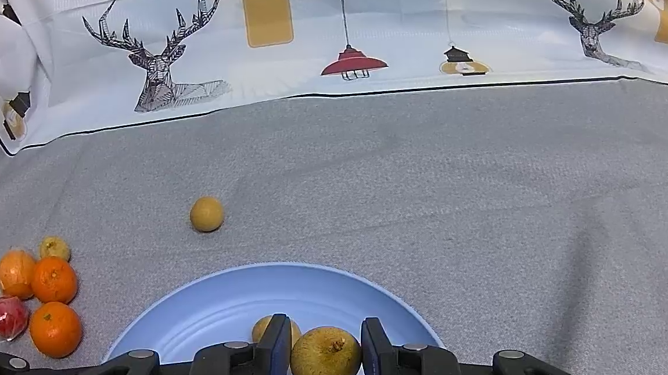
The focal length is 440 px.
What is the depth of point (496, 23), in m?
0.524
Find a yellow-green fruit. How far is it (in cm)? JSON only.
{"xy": [326, 356], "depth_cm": 13.3}
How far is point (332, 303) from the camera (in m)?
0.263
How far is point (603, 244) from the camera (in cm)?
28.9
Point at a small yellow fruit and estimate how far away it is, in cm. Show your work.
Location: (207, 214)
Edges: (207, 196), (207, 231)
Size in pixels = 231 - 196 = 35 px
Real size ≈ 2.8 cm
Distance = focal length * real size / size in pixels = 440 * 2.8 / 35 = 35.2 cm
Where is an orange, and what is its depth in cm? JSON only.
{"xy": [55, 327], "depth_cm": 24.1}
